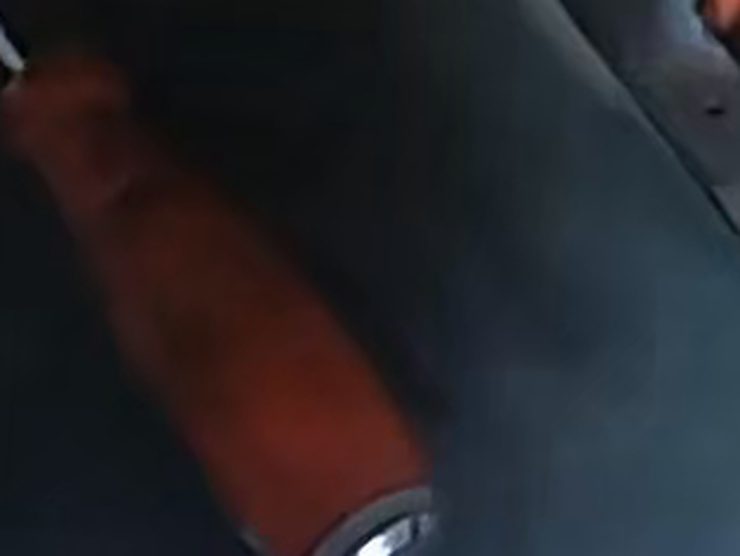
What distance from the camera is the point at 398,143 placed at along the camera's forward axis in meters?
0.354

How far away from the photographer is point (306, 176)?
348 millimetres

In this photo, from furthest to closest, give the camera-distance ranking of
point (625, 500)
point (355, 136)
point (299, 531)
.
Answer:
point (355, 136) → point (625, 500) → point (299, 531)

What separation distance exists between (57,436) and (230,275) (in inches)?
1.78

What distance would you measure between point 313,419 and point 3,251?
0.265ft

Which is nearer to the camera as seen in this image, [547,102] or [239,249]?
[239,249]

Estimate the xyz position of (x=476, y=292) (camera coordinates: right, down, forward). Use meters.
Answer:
(0.020, 0.003, 0.339)

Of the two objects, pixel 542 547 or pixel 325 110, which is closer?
pixel 542 547

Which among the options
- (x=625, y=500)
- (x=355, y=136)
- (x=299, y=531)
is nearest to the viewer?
(x=299, y=531)

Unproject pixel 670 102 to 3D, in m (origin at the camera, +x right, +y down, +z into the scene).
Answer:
(0.060, -0.035, 0.367)

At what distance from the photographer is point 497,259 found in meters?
0.344

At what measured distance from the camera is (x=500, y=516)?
31.7 cm

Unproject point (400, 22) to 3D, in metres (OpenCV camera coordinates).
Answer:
(0.006, -0.052, 0.375)

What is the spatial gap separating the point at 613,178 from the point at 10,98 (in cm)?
11.4

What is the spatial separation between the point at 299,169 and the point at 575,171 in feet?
0.176

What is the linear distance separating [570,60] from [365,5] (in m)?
0.044

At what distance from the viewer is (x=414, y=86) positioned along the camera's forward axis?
363 millimetres

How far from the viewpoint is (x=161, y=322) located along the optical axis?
30.0cm

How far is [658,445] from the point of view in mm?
324

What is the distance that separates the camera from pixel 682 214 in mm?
350

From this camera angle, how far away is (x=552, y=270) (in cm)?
34.3

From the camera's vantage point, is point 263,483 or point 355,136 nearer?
point 263,483

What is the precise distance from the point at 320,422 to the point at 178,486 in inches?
1.60
